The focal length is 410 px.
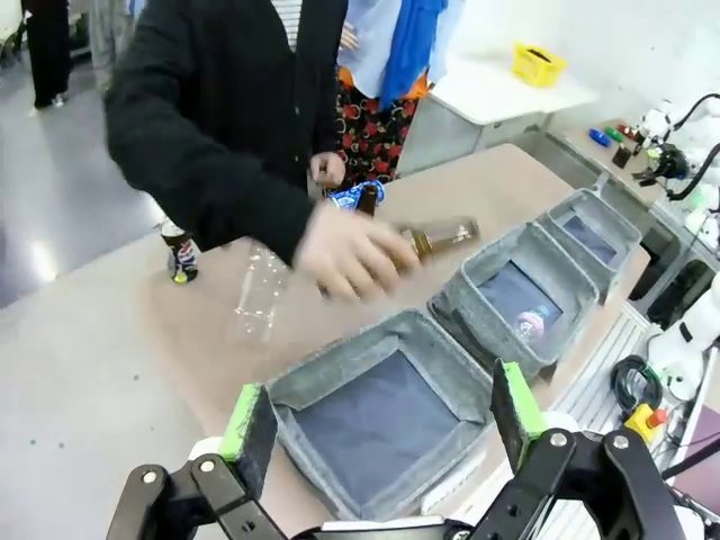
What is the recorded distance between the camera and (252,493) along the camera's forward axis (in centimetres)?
10.8

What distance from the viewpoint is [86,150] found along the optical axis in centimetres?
224.2

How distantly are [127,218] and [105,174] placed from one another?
1.644 ft

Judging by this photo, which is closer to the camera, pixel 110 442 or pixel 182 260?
pixel 182 260

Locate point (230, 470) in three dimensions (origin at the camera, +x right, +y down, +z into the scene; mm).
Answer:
(-34, 50, 93)

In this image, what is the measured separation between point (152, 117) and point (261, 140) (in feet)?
0.943

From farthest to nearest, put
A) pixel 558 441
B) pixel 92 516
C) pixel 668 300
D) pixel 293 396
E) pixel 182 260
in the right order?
pixel 668 300 > pixel 92 516 > pixel 182 260 > pixel 293 396 > pixel 558 441

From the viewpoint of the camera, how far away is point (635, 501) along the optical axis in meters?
0.064

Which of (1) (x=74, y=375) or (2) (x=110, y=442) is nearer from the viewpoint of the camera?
(2) (x=110, y=442)

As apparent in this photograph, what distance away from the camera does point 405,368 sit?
2.076 feet

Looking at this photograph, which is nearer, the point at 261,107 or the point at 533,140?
the point at 261,107

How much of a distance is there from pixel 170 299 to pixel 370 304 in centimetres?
34.6

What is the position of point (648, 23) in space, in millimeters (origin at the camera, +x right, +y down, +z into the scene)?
(2300, -2033, 2206)

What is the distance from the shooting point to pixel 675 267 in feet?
5.273

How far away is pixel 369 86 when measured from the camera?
4.024 feet

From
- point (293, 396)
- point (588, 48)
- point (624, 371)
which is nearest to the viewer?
point (293, 396)

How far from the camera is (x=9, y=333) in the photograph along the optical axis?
1.319m

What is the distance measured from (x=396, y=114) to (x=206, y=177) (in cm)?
112.1

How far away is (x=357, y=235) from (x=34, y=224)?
2.311 m

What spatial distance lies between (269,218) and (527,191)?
88.1 cm

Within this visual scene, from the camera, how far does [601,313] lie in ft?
2.651

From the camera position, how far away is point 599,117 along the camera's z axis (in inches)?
115.15

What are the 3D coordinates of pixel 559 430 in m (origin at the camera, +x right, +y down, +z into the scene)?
(0.052, 0.040, 0.094)
